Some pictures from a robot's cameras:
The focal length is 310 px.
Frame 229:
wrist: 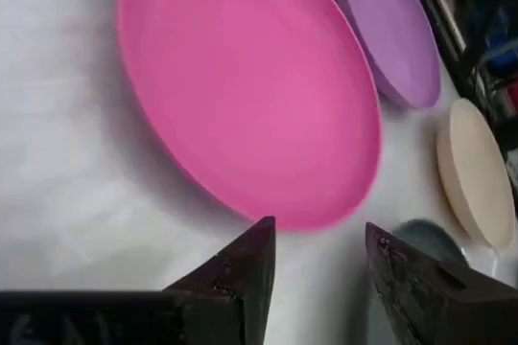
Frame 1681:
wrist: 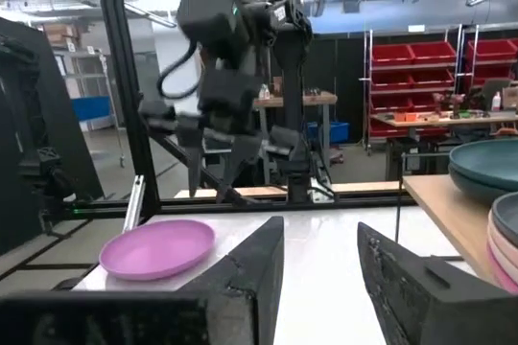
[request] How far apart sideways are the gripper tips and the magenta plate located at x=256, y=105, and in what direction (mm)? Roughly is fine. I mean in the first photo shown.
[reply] Left by 32mm
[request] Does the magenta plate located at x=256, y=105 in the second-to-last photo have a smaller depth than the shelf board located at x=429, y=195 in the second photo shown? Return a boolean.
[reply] True
